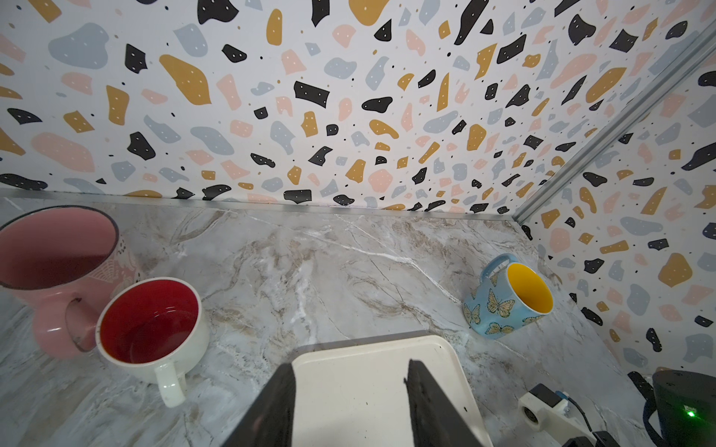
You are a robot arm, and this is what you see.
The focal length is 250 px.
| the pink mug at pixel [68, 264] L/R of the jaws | left |
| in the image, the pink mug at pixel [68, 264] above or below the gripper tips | above |
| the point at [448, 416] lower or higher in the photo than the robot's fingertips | lower |
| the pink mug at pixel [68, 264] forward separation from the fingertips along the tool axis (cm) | 16.4 |
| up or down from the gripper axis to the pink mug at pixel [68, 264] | down |
